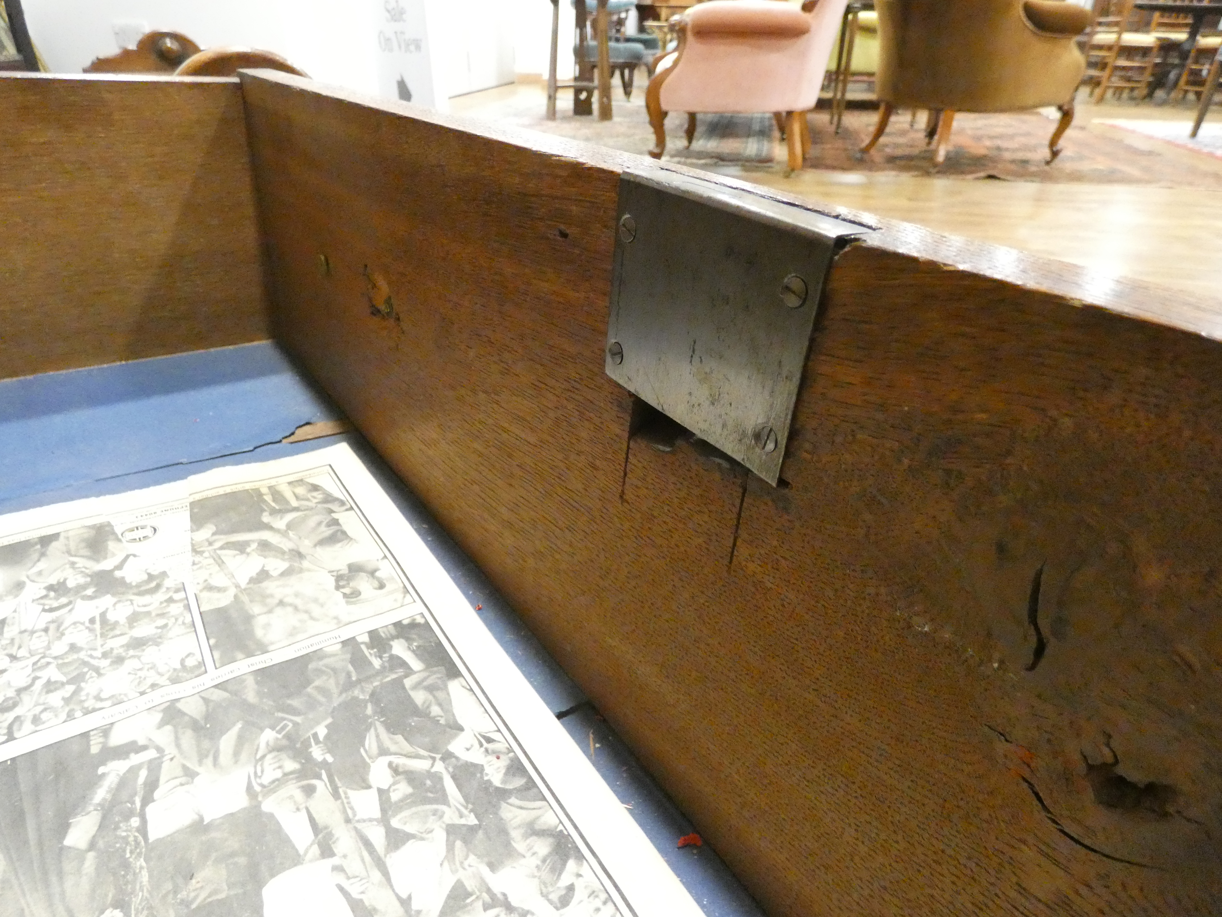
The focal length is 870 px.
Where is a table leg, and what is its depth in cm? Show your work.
Position in the image: (846, 71)
Edge pixels: (836, 132), (854, 9)
Span in the image = √((854 - 836)² + (132 - 9)²) = 124 px
Physical span ≈ 43.1 cm
Distance = focal length × physical span / span in the image = 870 × 43.1 / 124 = 302.4 cm
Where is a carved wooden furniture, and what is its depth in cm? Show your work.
Position in the image: (187, 59)
Edge pixels: (85, 69), (304, 74)
Span in the image = √((304 - 85)² + (74 - 69)²) = 219 px
Physical span ≈ 33.7 cm
Distance = focal length × physical span / span in the image = 870 × 33.7 / 219 = 133.9 cm
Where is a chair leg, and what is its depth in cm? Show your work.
Position in the image: (658, 108)
Edge pixels: (656, 158), (659, 60)
Span in the image = √((659 - 656)² + (158 - 60)²) = 98 px
Physical span ≈ 23.3 cm
Distance = focal length × physical span / span in the image = 870 × 23.3 / 98 = 206.8 cm
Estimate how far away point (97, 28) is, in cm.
178.1
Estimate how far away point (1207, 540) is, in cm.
43.5
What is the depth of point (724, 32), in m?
1.892
